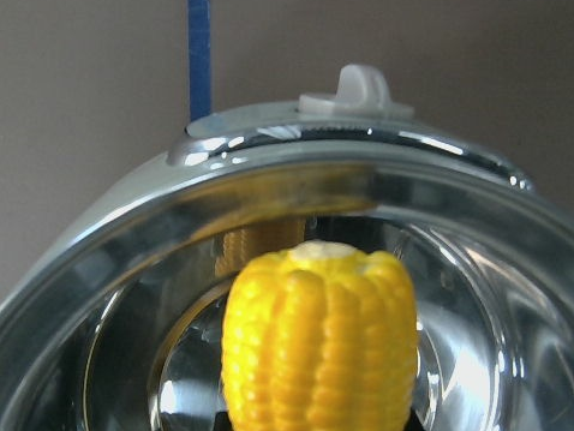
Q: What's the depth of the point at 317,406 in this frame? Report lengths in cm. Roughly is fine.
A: It's roughly 12 centimeters from the lens.
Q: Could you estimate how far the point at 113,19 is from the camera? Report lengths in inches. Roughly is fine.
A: Roughly 10 inches.
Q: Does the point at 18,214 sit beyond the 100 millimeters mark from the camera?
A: Yes.
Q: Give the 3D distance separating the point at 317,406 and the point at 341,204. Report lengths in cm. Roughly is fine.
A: Estimated: 5 centimeters.
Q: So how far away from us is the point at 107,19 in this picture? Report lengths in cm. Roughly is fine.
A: Looks like 25 centimeters.
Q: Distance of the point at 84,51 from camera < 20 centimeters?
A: No.
